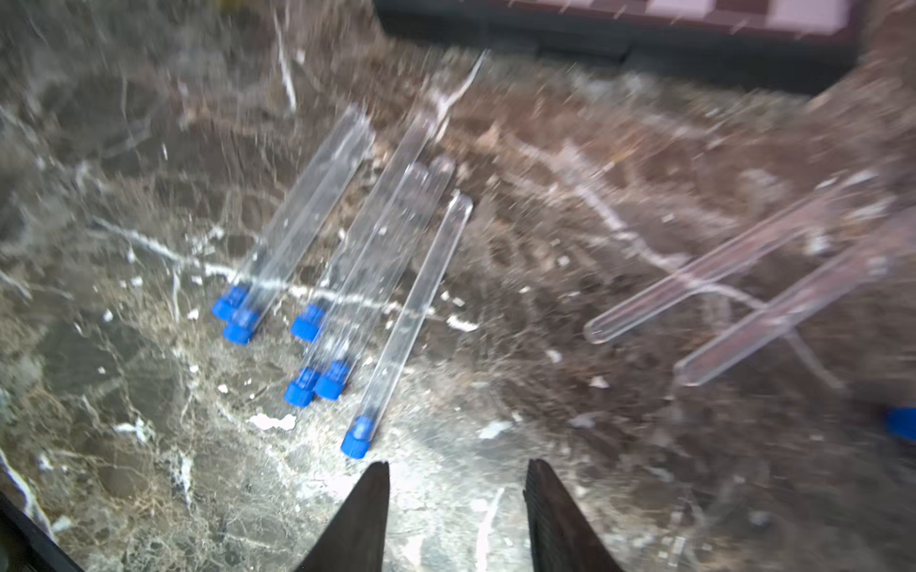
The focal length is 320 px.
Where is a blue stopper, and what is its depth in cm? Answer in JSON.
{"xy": [329, 388], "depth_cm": 19.3}
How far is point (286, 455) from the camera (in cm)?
20.2
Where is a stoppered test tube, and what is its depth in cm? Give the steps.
Pixel: (294, 227)
Edges: (223, 336), (365, 118)
Apparent size = sqrt((365 - 223)^2 + (336 - 118)^2) = 260 px
True size: about 16.8 cm
Distance = focal length * true size / apparent size = 320 * 16.8 / 260 = 20.7 cm
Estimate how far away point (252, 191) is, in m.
0.23
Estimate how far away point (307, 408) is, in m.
0.20
